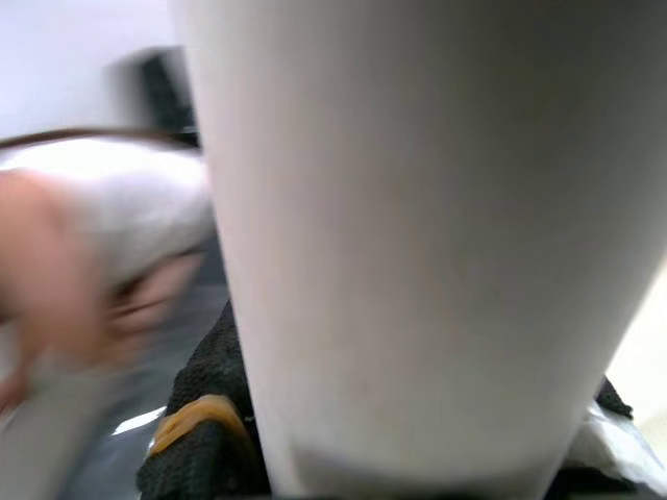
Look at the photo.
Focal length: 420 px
- What's the z-distance of the spot at (504,95) from the camera?
- Roughly 4.0 centimeters from the viewpoint.
- Distance of the spot at (460,45) from the lens?
- 3.7 centimeters, roughly.
- Check the photo: how much farther is the spot at (119,474) than the spot at (273,310)?
- I'd say 14.6 centimeters.
- how far is it the spot at (328,315) to the spot at (119,474)
- Estimated: 21.0 centimeters.
- Which is further into the scene, the spot at (197,198) or the spot at (328,315)?
- The spot at (197,198) is further.
- What depth does the camera see the spot at (551,274) at?
- Roughly 4.4 centimeters from the viewpoint.
- Give me the direct distance from the spot at (504,95) to the spot at (551,274).
- Estimated: 1.9 centimeters.
